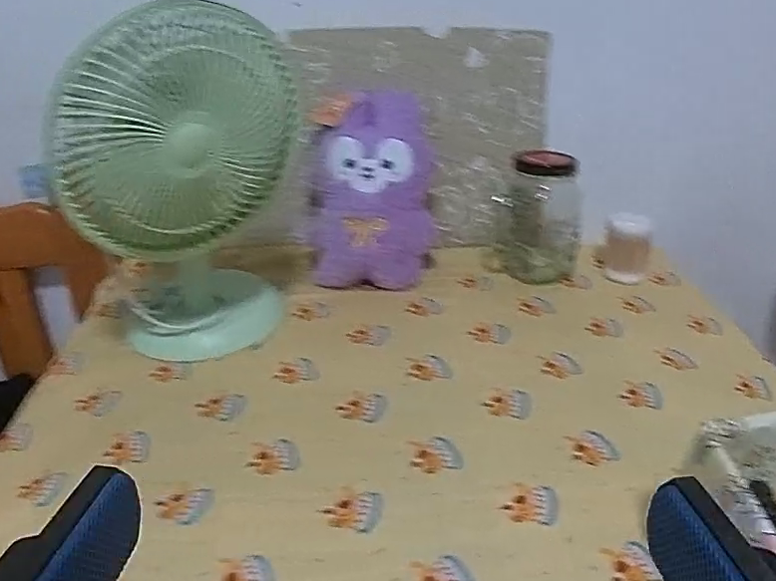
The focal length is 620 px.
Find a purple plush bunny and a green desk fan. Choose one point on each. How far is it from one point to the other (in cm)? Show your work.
Purple plush bunny: pixel (370, 204), depth ≈ 65.8 cm
Green desk fan: pixel (174, 189), depth ≈ 45.2 cm
Offset across the image ≈ 14.8 cm
Depth offset = 65.8 − 45.2 = 20.6 cm
Distance = √(offset across the image² + depth offset²) = √(14.8² + 20.6²) = 25.4 cm
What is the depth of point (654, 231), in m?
0.809
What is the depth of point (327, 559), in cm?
35.5
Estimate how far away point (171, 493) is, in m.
0.402
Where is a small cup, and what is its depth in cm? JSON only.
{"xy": [626, 249], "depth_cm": 68.3}
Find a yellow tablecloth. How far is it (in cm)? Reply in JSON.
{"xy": [383, 448], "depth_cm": 45.0}
